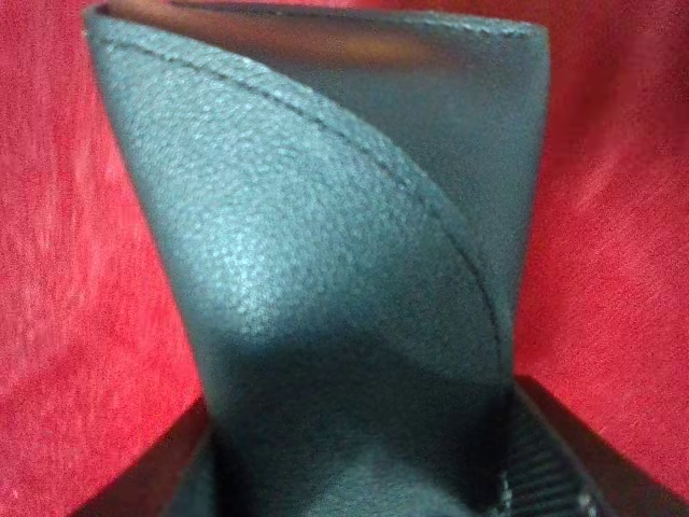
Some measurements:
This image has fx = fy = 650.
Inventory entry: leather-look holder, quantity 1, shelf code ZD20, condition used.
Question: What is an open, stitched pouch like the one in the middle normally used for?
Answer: It is normally used to hold and protect a small item.

Question: Give an estimate of the distance between the case seen at <322, 248> and point <15, 15>.
Answer: 16.7 cm

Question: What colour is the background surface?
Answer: The background surface is red.

Question: Which would the camera see as farther away: point <115, 319> or point <271, 466>?
Answer: point <115, 319>

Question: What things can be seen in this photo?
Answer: There is an open leather-like holder with a stitched curved edge, a red surface behind it, and what look like dark gripper fingers at the bottom corners.

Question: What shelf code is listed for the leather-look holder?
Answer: The shelf code listed is ZD20.

